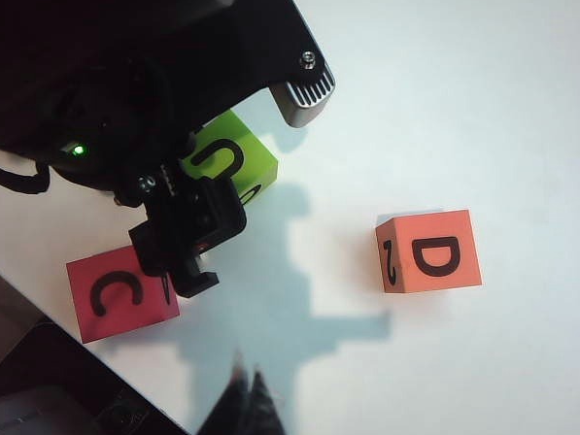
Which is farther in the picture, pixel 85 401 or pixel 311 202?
pixel 85 401

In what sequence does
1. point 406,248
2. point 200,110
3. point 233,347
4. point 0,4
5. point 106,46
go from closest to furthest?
point 0,4 → point 106,46 → point 200,110 → point 406,248 → point 233,347

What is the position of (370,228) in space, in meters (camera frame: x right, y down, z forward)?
(0.062, 0.009, 0.342)

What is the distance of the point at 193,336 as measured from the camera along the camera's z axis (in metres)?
0.322

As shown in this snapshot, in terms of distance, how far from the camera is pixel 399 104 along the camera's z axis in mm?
358

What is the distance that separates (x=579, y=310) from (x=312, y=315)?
206 mm

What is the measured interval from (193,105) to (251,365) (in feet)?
0.672

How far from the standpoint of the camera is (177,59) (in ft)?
0.599

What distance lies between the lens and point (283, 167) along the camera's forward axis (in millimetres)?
345

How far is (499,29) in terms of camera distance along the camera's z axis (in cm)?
37.4

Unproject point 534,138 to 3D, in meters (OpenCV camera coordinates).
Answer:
(0.199, -0.065, 0.361)

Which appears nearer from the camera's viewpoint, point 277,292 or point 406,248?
point 406,248

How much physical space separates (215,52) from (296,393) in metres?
0.242

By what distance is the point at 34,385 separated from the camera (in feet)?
2.919

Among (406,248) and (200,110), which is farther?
(406,248)

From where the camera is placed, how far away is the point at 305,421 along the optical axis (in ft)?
1.043

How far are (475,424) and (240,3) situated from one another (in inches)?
12.54

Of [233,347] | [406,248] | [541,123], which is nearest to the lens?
[406,248]

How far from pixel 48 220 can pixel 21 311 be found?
869 mm

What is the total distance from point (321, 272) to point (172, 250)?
0.159 m

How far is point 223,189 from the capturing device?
21.2 centimetres

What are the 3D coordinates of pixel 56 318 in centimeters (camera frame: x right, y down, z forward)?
(-16.7, 7.3, 31.9)

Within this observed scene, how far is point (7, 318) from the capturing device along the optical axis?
103.6 cm
